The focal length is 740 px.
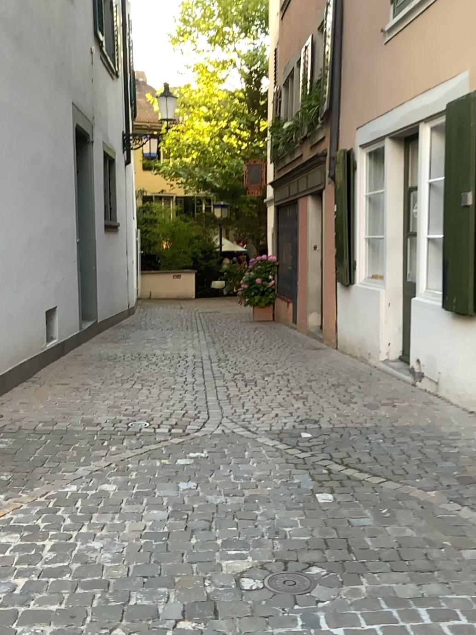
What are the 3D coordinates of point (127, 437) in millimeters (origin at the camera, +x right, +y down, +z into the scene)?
(-693, 759, 4653)

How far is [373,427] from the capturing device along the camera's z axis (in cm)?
488

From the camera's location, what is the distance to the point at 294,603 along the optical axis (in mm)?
2497

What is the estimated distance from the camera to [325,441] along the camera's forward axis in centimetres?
456

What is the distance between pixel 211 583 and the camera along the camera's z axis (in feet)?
8.70

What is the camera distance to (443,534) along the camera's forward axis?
10.1 ft

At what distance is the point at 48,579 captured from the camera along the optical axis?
8.71 feet

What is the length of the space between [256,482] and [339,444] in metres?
0.87

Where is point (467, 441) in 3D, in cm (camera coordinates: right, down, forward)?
(139, 75, 449)

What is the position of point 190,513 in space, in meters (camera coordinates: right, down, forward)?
(-0.21, 0.88, 3.33)

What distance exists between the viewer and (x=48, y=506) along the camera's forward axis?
3390mm

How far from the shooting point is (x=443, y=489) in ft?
11.9

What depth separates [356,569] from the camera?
276 centimetres
